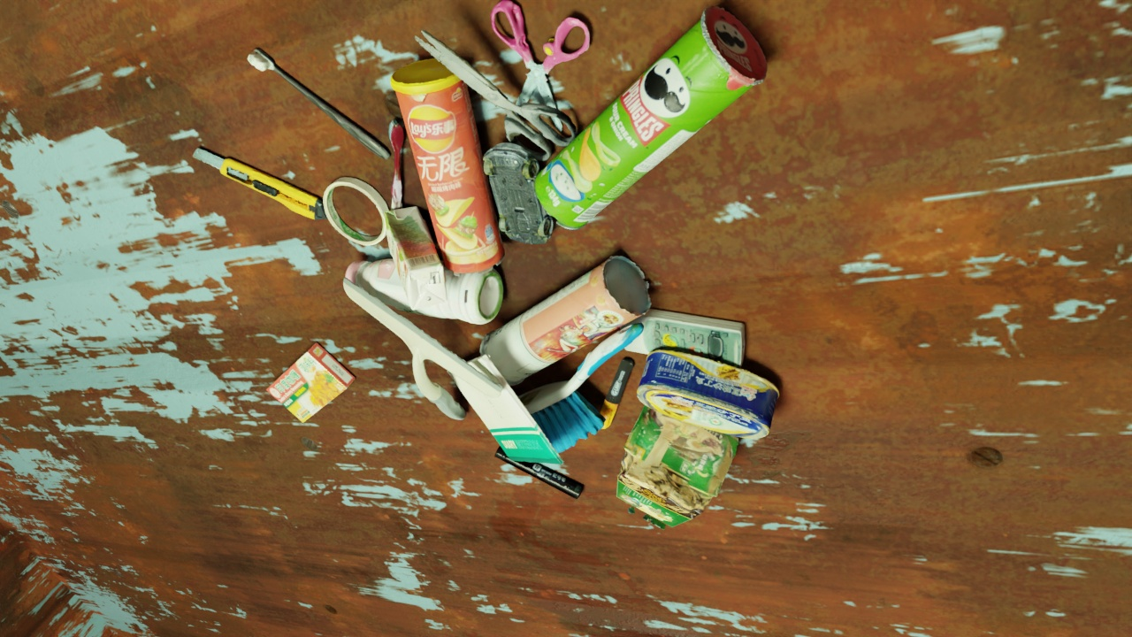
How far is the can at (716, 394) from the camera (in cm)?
87.9
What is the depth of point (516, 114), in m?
0.747
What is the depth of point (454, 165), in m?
0.788
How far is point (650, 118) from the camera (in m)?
0.679
